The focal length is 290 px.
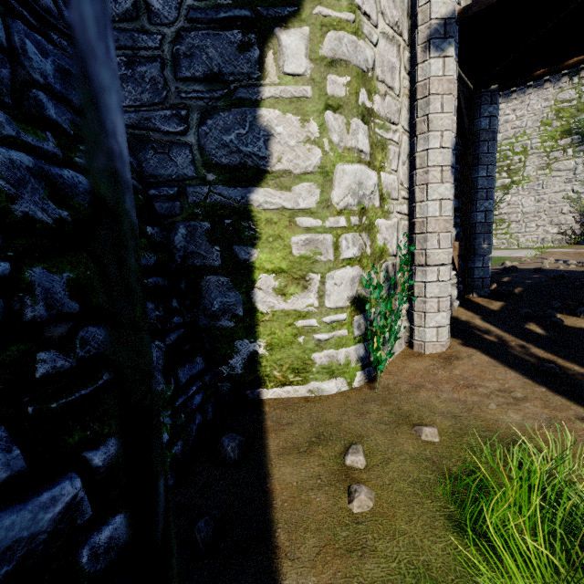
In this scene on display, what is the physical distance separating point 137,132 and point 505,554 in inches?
189

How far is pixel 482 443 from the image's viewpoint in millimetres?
2662

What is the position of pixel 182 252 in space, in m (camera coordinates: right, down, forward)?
(-1.34, -0.49, 3.58)

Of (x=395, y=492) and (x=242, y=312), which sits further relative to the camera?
(x=242, y=312)

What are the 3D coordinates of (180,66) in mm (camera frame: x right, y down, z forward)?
(-1258, -2541, 3285)

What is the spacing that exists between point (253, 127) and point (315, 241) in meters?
1.50

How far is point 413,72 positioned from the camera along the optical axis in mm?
4395

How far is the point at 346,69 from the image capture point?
3.45 meters

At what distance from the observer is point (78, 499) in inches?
68.2

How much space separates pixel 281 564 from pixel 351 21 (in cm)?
516

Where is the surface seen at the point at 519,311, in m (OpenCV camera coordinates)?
(4.56, 0.39, 5.85)

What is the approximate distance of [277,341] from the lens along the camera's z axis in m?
3.76

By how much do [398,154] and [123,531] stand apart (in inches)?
205

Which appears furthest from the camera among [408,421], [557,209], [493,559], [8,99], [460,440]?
[557,209]

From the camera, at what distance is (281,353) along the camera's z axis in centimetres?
378

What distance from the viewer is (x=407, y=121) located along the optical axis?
4.56 meters

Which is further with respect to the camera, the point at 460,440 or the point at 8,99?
the point at 460,440

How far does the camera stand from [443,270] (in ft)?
15.0

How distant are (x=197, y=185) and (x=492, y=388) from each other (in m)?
4.46

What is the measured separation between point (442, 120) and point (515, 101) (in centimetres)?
2849

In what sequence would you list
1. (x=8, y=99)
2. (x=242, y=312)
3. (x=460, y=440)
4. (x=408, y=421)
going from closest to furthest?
(x=8, y=99) < (x=460, y=440) < (x=408, y=421) < (x=242, y=312)

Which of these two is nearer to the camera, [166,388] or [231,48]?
[166,388]

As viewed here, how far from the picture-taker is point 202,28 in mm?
3234
